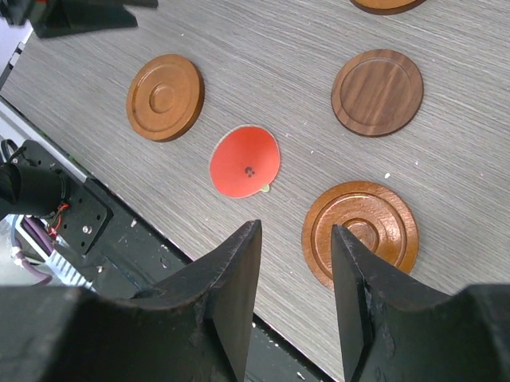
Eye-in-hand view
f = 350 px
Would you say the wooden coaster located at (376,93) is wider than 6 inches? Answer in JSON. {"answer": false}
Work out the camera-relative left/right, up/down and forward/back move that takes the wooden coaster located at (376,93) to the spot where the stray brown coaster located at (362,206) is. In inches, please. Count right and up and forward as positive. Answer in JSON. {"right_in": -0.7, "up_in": -4.4, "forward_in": -0.5}
